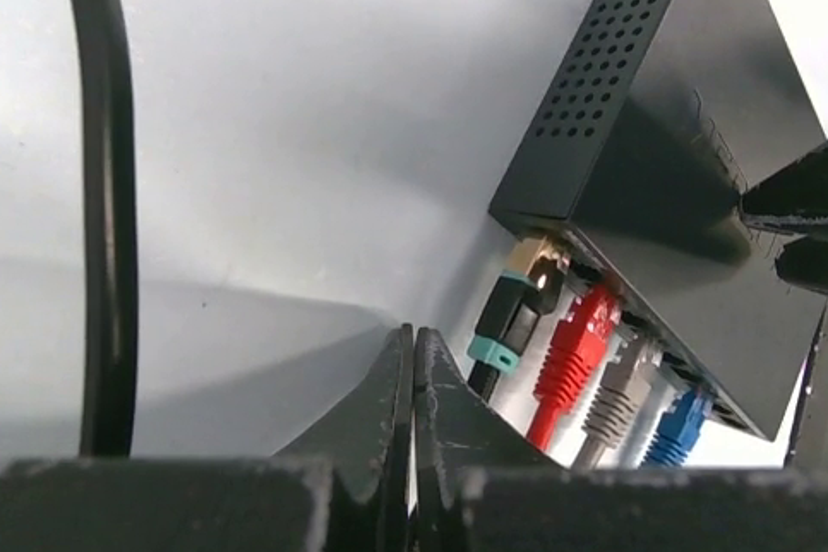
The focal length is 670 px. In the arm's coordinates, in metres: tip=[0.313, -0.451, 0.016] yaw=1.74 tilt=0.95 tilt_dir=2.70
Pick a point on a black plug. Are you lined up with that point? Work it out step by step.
Black plug: at (516, 309)
Where the gripper would land if it went straight down: (405, 329)
Offset right in the picture: about 0.020 m
Offset up in the picture: about 0.004 m
Picture right, in the arm's axes = (cos(yaw), sin(yaw)) = (cos(1.74), sin(1.74)) = (-0.168, 0.986)
Picture up, in the arm's axes = (-sin(yaw), cos(yaw)) = (-0.986, -0.168)
Move = offset right * picture right + offset up * picture up = 0.020 * (-0.168, 0.986) + 0.004 * (-0.986, -0.168) = (-0.007, 0.019) m
Goal = tip + move = (0.313, -0.451) + (-0.007, 0.019) = (0.306, -0.432) m
Length of the move = sqrt((-0.007)^2 + 0.019^2) = 0.02025 m
Lined up (within 0.02 m)? 0.02025 >= 0.02, so no
